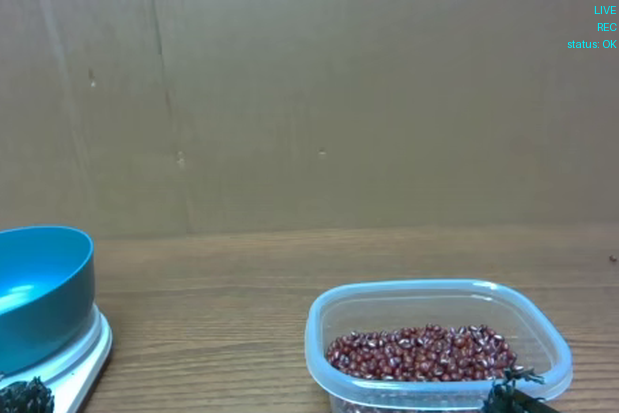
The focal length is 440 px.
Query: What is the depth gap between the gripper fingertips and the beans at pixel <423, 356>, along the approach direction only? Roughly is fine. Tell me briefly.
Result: 17 cm more.
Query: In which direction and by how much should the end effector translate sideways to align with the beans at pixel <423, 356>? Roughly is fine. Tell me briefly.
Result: Something like 10 cm right.
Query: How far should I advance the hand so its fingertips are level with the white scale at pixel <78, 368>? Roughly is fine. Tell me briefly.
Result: 21 cm.
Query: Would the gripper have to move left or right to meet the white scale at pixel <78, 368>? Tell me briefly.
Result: My answer: left.
